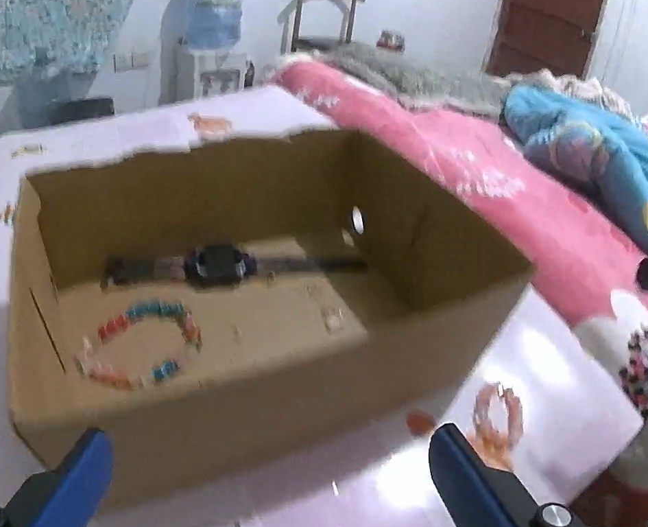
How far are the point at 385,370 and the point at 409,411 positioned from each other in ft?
0.300

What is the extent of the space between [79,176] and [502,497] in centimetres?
31.9

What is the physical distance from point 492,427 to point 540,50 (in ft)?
9.937

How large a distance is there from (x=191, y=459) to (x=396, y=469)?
13.8 cm

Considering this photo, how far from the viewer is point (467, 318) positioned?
0.760 feet

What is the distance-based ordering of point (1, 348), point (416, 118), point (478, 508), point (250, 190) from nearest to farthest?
point (478, 508)
point (1, 348)
point (250, 190)
point (416, 118)

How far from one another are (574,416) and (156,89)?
2.117m

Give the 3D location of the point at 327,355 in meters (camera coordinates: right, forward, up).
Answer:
(0.002, 0.174, -0.038)

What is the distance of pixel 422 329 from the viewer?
0.205 m

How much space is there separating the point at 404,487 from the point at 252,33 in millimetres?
2175

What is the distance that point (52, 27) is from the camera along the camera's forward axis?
136.4 centimetres

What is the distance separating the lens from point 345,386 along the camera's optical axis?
0.207 metres

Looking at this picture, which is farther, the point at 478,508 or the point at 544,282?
the point at 544,282

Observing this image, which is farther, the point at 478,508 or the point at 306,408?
the point at 306,408

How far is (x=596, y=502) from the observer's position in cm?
24.5

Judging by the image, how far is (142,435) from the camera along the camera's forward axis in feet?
0.490

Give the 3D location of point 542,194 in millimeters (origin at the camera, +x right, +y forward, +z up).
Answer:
(340, 585, 115)

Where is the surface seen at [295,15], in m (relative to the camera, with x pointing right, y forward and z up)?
(-0.105, 1.935, 1.312)

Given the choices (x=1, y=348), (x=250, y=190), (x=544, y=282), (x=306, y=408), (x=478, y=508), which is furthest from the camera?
(x=544, y=282)

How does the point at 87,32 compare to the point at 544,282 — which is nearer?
the point at 544,282

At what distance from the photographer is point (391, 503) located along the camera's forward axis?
0.760 feet

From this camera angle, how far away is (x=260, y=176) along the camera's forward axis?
0.364m

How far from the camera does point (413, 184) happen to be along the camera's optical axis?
34.3 centimetres
